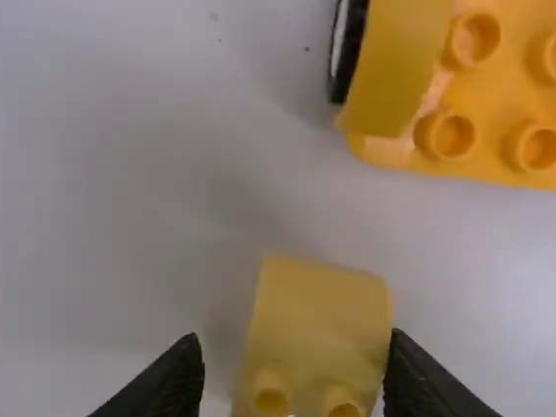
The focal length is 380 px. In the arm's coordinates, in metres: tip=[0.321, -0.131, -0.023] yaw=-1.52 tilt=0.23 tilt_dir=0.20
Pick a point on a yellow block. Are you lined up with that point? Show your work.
Yellow block: pixel (313, 368)
Spot straight below the gripper: (293, 352)
Gap right in the picture ~ 0.004 m
Gap up in the picture ~ 0.007 m (measured parallel to the ground, though from here the point appears below the landing spot)
Picture right, in the arm's axes = (cos(yaw), sin(yaw)) = (cos(-1.52), sin(-1.52)) = (0.051, -0.999)
Picture up, in the arm's axes = (-sin(yaw), cos(yaw)) = (0.999, 0.051)
Move = gap right * picture right + gap up * picture up = 0.004 * (0.051, -0.999) + 0.007 * (0.999, 0.051) = (0.007, -0.004) m
Goal = tip + move = (0.321, -0.131) + (0.007, -0.004) = (0.328, -0.135) m
Distance to move = sqrt(0.007**2 + (-0.004)**2) = 0.008 m
Lined up (within 0.02 m)? 0.008 < 0.02, so yes
